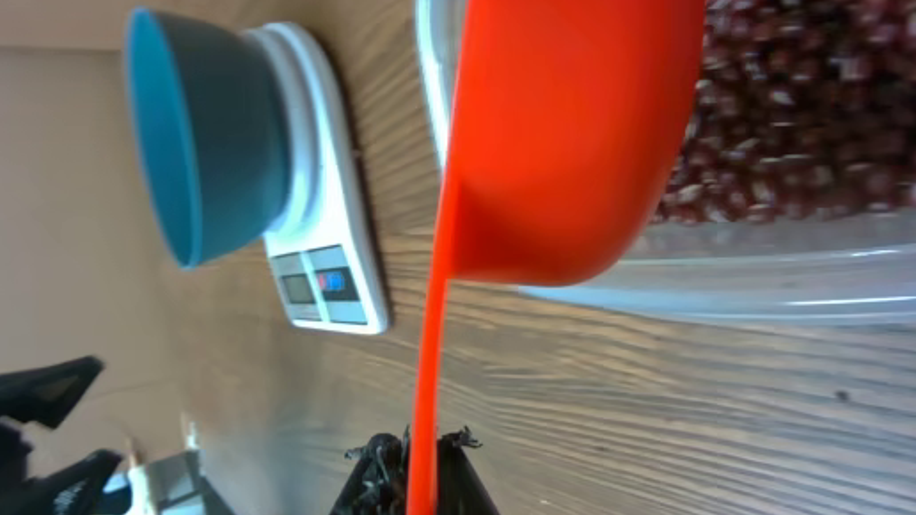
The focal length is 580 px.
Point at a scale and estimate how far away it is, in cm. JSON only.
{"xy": [316, 238], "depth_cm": 39.4}
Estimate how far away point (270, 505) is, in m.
0.72
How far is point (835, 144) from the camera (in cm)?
12.6
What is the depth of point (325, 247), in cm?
38.7
